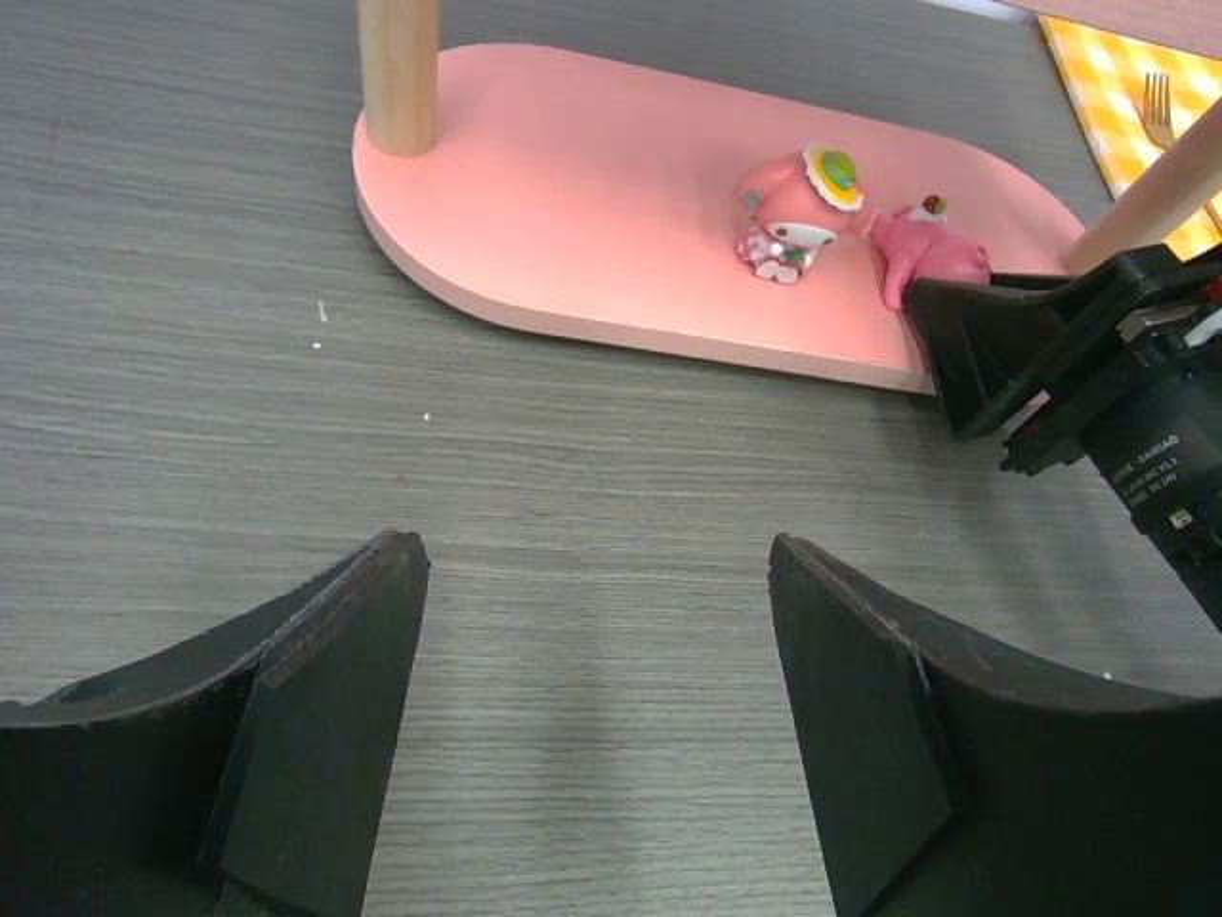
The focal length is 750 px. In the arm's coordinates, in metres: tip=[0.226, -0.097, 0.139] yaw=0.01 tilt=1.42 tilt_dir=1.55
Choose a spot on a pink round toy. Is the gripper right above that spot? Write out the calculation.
Pink round toy: at (804, 195)
Where the gripper would land: (519, 703)
Gap right in the image ≈ 0.092 m
Gap up in the image ≈ 0.179 m
Image right, in the arm's axes = (cos(yaw), sin(yaw)) = (cos(0.01), sin(0.01)) = (1.000, 0.010)
Image up, in the arm's axes = (-sin(yaw), cos(yaw)) = (-0.010, 1.000)
Move = gap right × image right + gap up × image up = 0.092 × (1.000, 0.010) + 0.179 × (-0.010, 1.000) = (0.090, 0.180) m
New position = tip + move = (0.226, -0.097) + (0.090, 0.180) = (0.316, 0.083) m
Distance to move = √(0.090² + 0.180²) = 0.201 m
Lined up (within 0.02 m)? 0.201 ≥ 0.02, so no
